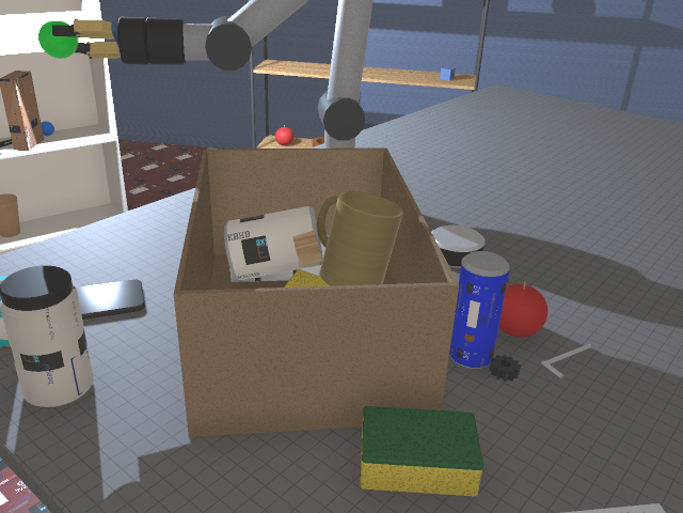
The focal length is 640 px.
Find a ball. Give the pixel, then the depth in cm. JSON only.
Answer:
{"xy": [57, 43], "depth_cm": 97.5}

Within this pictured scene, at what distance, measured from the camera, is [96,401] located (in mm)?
692

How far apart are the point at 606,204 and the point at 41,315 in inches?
39.04

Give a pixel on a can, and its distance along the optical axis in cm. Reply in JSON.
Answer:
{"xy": [458, 243], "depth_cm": 97.1}

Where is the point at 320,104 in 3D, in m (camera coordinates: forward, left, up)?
(1.127, 0.036, 0.266)

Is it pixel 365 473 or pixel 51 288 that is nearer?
pixel 365 473

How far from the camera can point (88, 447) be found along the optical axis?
24.99 inches

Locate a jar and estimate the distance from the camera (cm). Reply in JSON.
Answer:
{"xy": [46, 335], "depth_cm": 63.4}

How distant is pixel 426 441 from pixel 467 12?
8.143 ft

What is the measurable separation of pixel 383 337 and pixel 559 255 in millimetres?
510

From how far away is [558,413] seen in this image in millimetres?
701

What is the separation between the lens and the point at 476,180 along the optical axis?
129.3cm

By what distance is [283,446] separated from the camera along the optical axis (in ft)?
2.116

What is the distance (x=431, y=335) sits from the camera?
0.625 m

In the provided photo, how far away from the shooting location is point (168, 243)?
3.324ft

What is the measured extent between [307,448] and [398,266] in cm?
29.0

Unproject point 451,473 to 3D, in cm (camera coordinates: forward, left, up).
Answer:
(58.4, -10.0, -19.7)

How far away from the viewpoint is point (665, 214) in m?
1.177

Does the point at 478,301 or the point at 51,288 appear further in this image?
the point at 478,301

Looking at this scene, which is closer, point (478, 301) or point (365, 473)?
point (365, 473)
